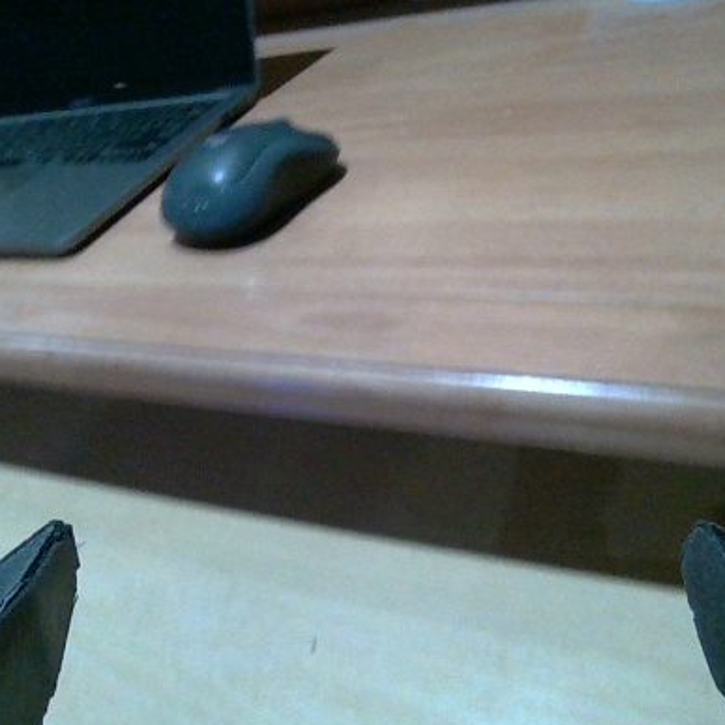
Prompt: Would a 50 centimeters advance of the TCP along its approach vector fall short of the computer mouse? (yes/no)
Response: No.

Prompt: How much left-right adjustment before the fingers are lined up with the computer mouse, in centimeters?
Response: 4.0 centimeters left, approximately.

